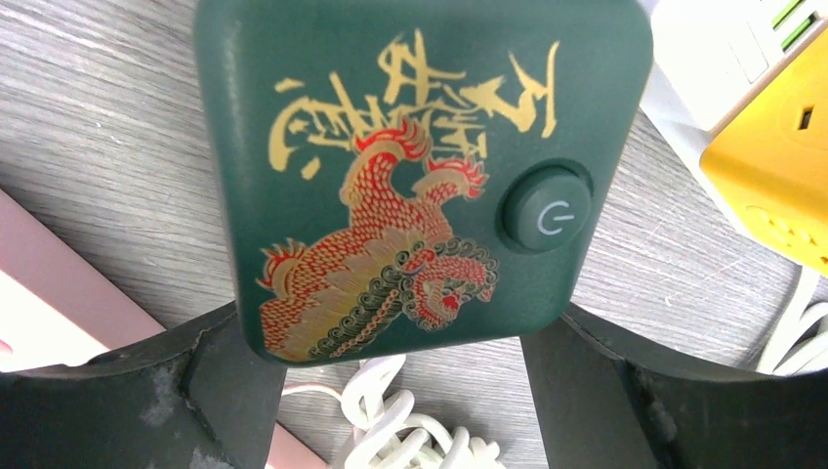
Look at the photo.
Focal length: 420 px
From the wrist camera view, how far is the green block near <420, 166> from the fingertips? Roughly is fine. Answer: 4 inches away.
Are my finger tips less than 2 inches off from the yellow block near <771, 187>? Answer: Nope
